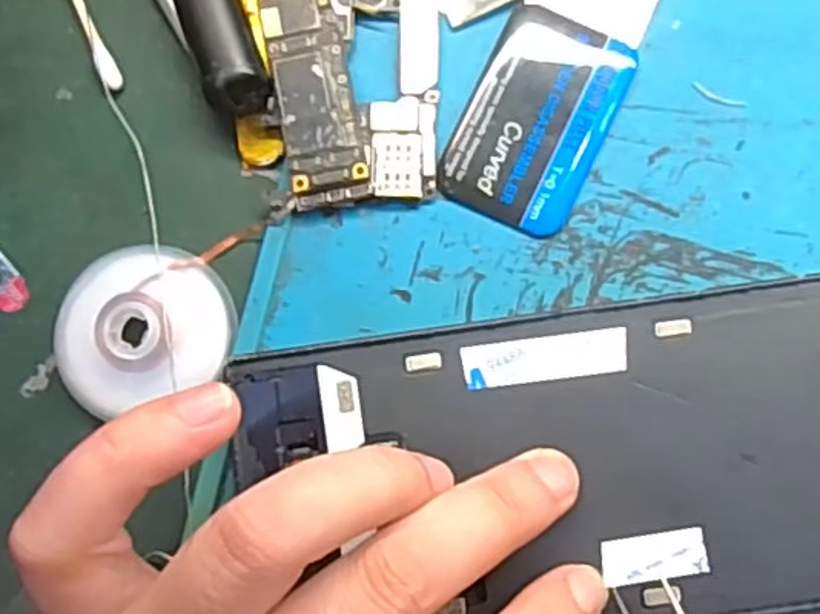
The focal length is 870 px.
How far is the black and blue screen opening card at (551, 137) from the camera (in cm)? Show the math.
Opposite edges: (581, 25), (490, 218)
Real span ≈ 5.4 cm
Span in the image = √((581 - 490)² + (218 - 25)²) = 213 px
Distance from the camera = focal length × real span / span in the image = 870 × 5.4 / 213 = 22.1 cm
